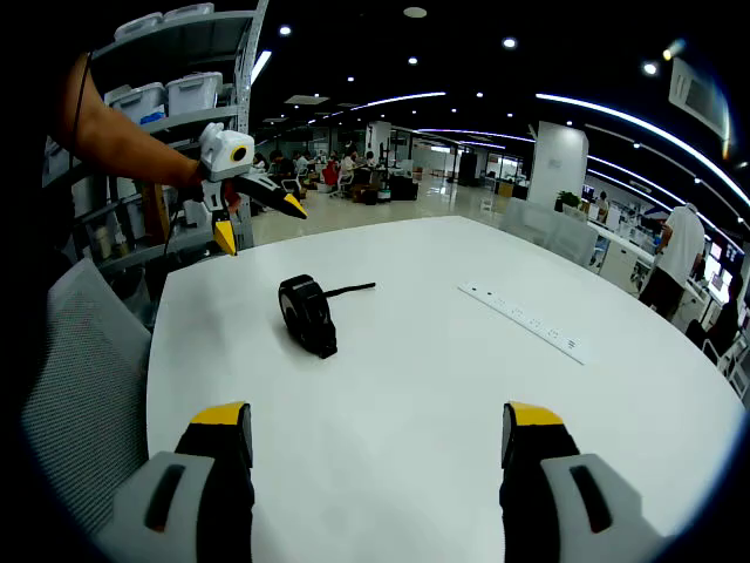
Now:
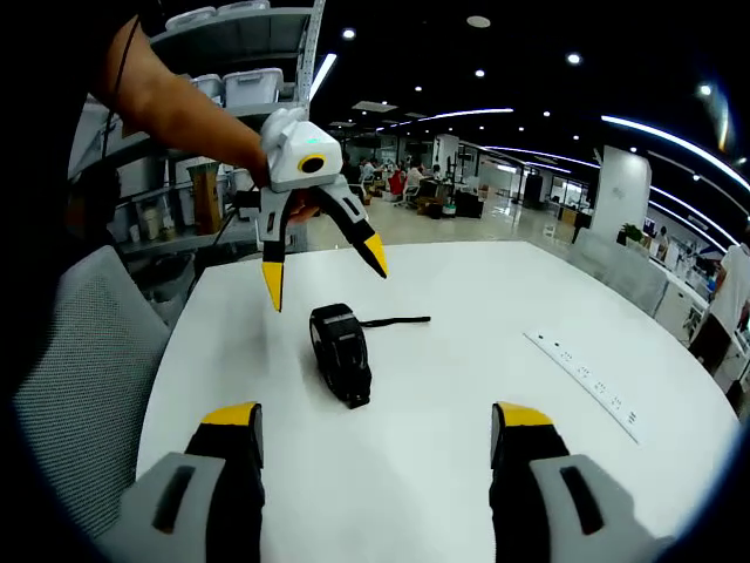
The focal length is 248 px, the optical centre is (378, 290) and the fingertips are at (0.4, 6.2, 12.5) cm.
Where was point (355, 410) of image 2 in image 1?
[326, 360]
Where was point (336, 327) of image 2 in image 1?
[303, 291]
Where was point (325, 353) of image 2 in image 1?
[296, 315]
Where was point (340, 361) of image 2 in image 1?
[310, 317]
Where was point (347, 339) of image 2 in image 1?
[313, 297]
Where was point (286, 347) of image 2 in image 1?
[259, 323]
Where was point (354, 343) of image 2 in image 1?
[319, 300]
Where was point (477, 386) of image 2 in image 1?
[430, 338]
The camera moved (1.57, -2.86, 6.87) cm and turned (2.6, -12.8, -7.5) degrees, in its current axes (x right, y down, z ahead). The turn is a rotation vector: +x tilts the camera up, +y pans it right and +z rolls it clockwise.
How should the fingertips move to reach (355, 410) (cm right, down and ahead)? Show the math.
Same point in image 1: (326, 360)
Lens distortion: too large to triangulate
Depth by eye ≈ 24.0 cm
Right of the camera ≈ -2.4 cm
Down from the camera ≈ 12.7 cm
From the fingertips = (right, down, depth) − fingertips = (-2.4, 12.7, 24.0) − (0.4, 6.2, 12.5) = (-2.8, 6.5, 11.5) cm
Between the fingers? no
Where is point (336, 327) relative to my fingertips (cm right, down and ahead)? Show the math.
Same point in image 1: (303, 291)
Lens distortion: small
Corrected for the turn = (303, 291) rotated by (-2.6, 12.8, 7.5) degrees = (360, 296)
Disparity in y = 296 − 327 = -31 px
Pixels from centre = 296 − 290 = 6 px
Depth = (focal length × move down − pixels from centre × move ahead) ÷ disparity = (248 × (-2.86) − 6 × 6.87) ÷ (-31) = (-709.28 − 41.22) ÷ (-31) = -750.5 ÷ (-31) = 24.2 cm
Right of the camera = (x − centre x) × depth ÷ focal length = (336 − 378) × 24.2 ÷ 248 = -4.1 cm
Down from the camera = (y − centre y) × depth ÷ focal length = (327 − 290) × 24.2 ÷ 248 = 3.6 cm
From the fingertips = (right, down, depth) − fingertips = (-4.1, 3.6, 24.2) − (0.4, 6.2, 12.5) = (-4.5, -2.6, 11.7) cm
Between the fingers? no
